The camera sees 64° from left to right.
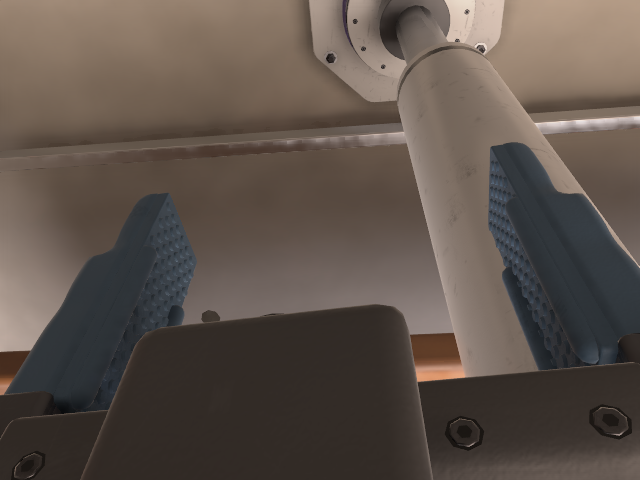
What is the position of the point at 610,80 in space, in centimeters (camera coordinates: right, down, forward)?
(60.1, -33.0, 105.5)

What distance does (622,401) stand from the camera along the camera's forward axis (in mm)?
65

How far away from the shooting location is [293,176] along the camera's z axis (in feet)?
3.969

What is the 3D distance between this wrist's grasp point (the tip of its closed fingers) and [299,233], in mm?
1155

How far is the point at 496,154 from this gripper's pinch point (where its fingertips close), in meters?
0.050

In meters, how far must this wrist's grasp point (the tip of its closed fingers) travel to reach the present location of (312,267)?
1.226

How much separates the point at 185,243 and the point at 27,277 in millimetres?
1485

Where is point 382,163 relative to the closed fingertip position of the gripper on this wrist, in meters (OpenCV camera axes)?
(0.142, -0.168, 1.026)

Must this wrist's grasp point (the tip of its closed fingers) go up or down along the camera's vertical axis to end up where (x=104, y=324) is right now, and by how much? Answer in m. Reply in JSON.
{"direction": "down", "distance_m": 0.028}

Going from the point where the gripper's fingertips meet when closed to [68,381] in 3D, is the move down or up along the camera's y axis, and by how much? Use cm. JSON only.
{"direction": "down", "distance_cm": 3.7}

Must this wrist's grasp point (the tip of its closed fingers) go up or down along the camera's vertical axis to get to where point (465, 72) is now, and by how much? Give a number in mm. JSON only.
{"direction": "up", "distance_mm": 153}

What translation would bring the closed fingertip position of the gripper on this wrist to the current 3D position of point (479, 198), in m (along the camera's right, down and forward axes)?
(0.103, -0.018, 0.183)

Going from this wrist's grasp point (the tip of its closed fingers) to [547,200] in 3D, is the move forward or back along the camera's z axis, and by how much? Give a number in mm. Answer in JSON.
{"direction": "back", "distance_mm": 41}

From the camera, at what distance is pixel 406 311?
1.475 metres

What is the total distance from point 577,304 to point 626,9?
1.124 meters

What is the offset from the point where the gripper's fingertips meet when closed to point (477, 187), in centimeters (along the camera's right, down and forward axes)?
(10.5, -2.6, 19.2)

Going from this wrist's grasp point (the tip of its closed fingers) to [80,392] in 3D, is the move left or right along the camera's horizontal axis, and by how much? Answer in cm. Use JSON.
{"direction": "left", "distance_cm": 4.9}

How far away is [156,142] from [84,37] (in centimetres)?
26.5

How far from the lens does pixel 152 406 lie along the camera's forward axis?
50 millimetres

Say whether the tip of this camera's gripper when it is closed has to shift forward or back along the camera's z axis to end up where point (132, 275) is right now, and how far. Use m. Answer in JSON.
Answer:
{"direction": "back", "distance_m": 0.034}
